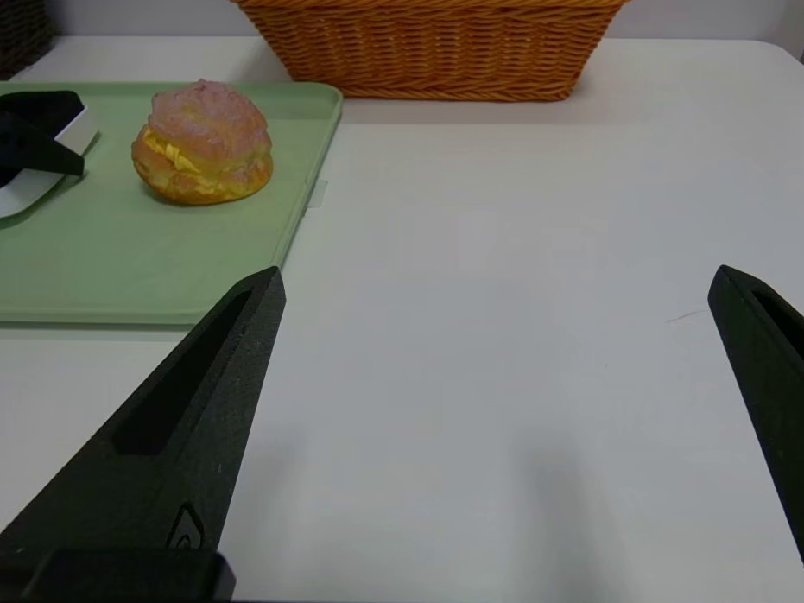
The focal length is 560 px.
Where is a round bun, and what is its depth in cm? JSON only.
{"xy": [202, 159], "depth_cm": 31.6}
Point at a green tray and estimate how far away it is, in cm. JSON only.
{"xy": [110, 256], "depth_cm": 30.1}
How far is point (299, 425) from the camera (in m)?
0.22
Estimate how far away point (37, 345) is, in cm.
25.3
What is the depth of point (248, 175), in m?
0.33
